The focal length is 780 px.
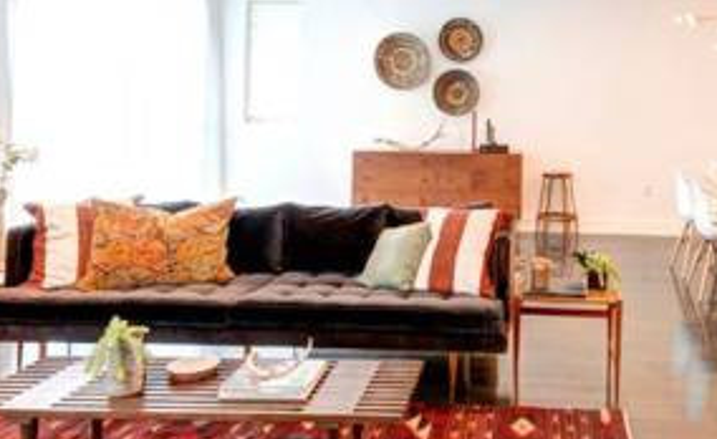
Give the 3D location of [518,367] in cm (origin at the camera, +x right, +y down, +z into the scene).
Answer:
(80, 73, 397)

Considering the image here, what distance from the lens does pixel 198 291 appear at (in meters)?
3.70

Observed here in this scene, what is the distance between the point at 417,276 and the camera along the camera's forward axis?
3765mm

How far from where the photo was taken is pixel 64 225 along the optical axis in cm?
384

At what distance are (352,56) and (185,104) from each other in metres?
1.94

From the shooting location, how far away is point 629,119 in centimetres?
818

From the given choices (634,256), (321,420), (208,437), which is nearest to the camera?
(321,420)

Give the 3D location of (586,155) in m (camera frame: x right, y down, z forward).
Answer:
(2.40, -0.70, 8.26)

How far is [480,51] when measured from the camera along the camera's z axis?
8213 millimetres

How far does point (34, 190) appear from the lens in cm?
520

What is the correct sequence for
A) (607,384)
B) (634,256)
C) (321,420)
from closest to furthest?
(321,420), (607,384), (634,256)

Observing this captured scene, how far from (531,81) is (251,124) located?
3.04m

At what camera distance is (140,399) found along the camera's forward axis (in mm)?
2434

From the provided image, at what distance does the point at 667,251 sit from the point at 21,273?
582 centimetres

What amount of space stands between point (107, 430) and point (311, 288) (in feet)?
3.67

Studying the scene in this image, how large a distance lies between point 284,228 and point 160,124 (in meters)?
3.23

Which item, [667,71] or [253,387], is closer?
[253,387]

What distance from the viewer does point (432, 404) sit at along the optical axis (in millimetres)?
3456

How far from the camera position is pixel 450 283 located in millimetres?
3707

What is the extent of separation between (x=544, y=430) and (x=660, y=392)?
810mm

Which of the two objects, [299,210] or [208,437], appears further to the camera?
[299,210]

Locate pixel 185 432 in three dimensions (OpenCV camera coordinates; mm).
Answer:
(-685, 833, 3095)

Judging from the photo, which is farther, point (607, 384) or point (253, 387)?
point (607, 384)
